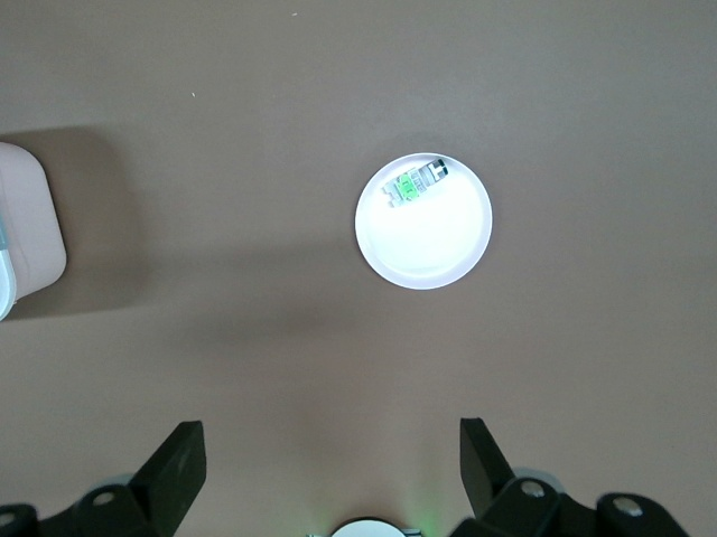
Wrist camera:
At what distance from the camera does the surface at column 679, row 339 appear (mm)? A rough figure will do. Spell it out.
six hundred thirty-three millimetres
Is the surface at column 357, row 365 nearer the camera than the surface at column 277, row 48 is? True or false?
false
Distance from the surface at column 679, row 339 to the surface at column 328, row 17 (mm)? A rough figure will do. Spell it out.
six hundred seventy millimetres
